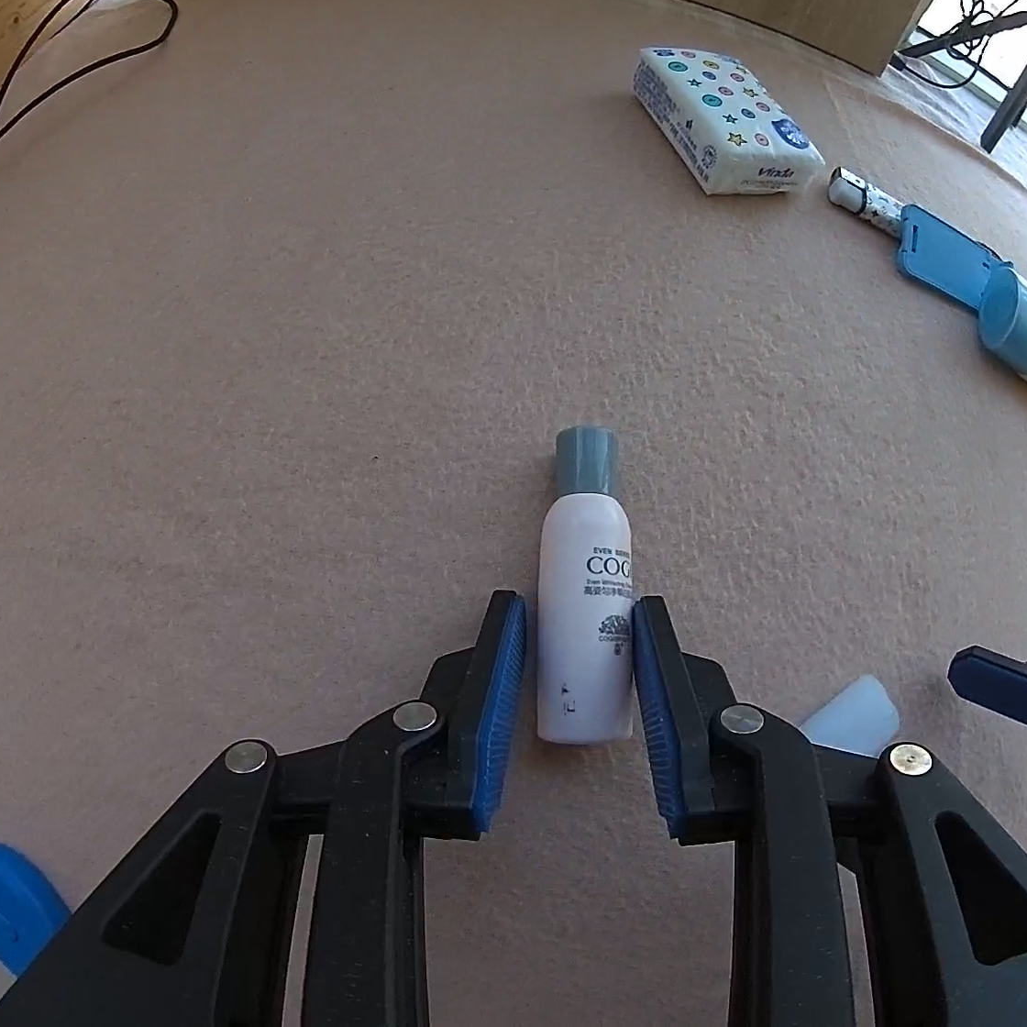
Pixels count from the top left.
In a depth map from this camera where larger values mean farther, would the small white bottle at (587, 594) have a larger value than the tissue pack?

no

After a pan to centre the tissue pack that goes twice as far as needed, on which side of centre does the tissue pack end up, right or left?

left

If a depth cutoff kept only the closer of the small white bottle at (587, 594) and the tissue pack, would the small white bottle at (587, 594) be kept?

yes

